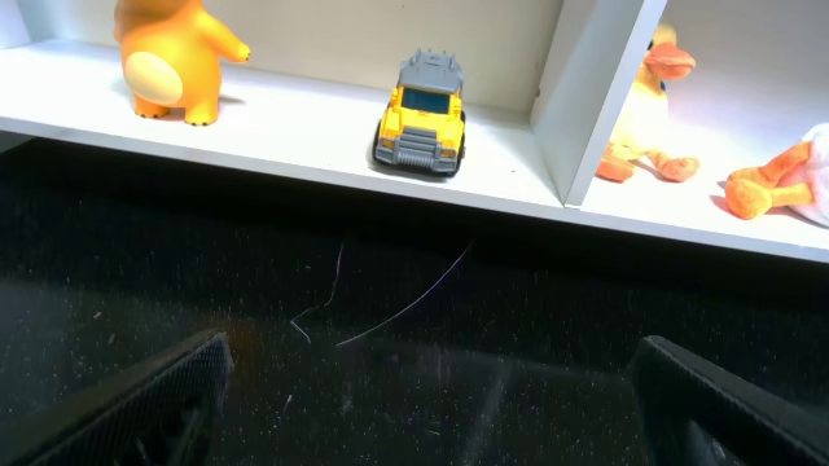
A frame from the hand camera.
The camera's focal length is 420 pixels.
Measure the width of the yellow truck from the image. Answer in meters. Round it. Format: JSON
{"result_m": 0.05}
